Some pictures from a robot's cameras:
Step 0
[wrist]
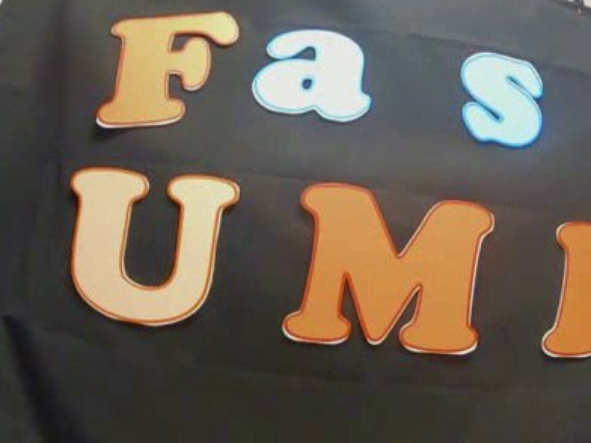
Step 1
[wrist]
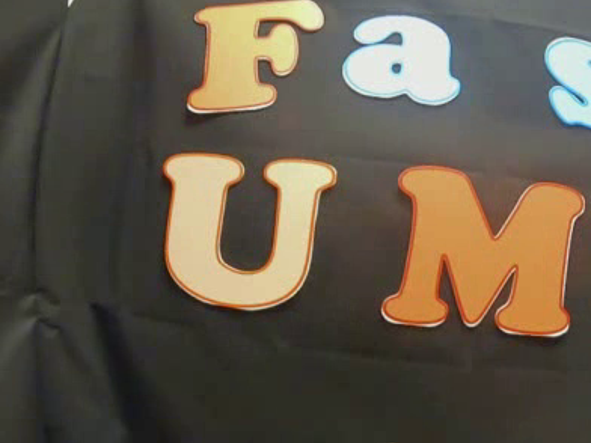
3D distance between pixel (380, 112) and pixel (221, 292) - 0.499 m
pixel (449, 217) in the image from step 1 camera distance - 0.845 m
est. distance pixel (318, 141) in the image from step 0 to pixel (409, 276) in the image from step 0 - 0.332 m
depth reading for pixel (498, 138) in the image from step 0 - 0.914 m
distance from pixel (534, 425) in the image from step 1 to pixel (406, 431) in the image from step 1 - 0.248 m
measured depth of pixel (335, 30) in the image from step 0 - 0.982 m
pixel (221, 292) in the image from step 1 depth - 0.883 m
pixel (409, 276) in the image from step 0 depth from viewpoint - 0.842 m
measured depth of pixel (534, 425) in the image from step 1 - 0.741 m
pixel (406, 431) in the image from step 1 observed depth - 0.779 m
